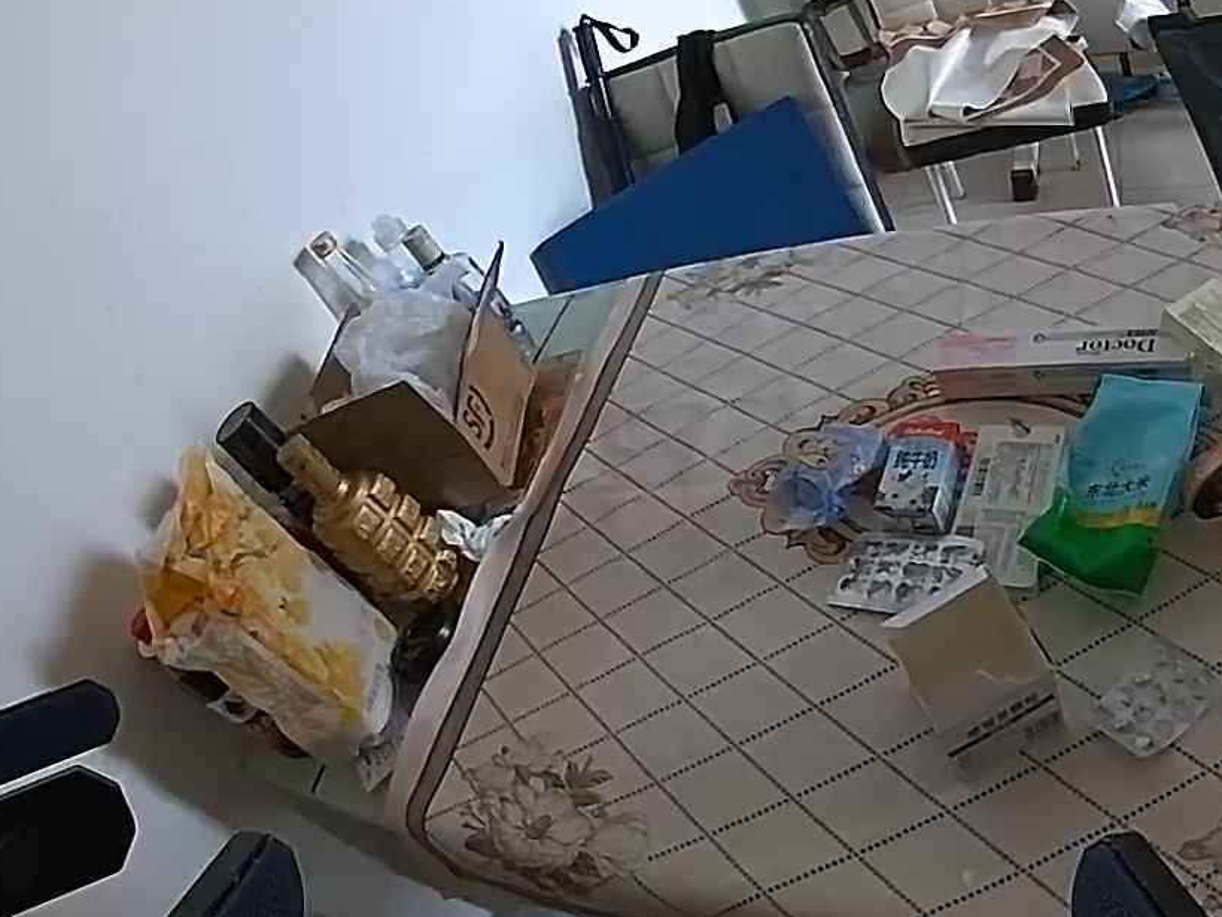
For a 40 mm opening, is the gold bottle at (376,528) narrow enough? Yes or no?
No.
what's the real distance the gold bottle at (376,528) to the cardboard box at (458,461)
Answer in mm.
98 mm.
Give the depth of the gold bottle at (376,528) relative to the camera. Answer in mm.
783 mm.
